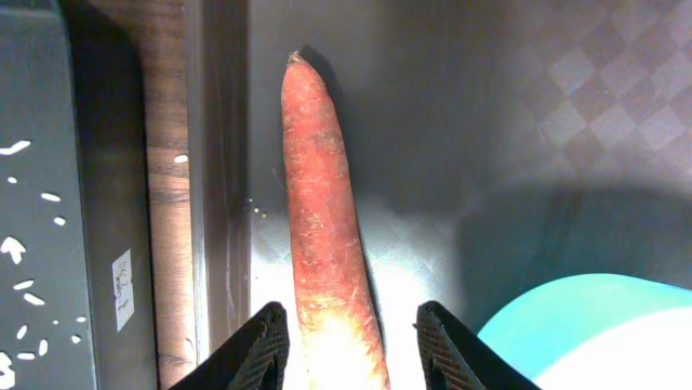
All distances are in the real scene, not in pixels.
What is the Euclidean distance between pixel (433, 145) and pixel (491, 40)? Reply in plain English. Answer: Somewhere around 1.5 inches.
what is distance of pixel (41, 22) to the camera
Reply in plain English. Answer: 4.4 inches, roughly.
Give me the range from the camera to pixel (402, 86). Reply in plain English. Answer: That's 4.7 inches.
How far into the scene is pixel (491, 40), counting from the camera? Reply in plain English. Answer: Roughly 4.6 inches.
